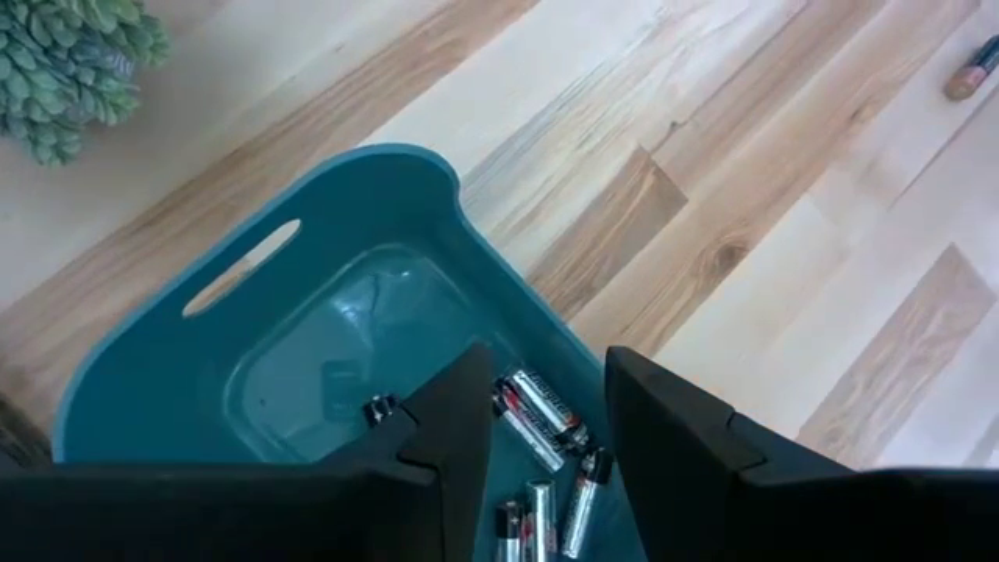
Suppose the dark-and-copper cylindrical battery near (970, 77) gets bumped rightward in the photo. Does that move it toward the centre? no
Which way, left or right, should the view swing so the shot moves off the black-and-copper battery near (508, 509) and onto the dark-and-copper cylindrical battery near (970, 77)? right
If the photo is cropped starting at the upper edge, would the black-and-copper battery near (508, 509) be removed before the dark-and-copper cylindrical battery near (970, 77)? no
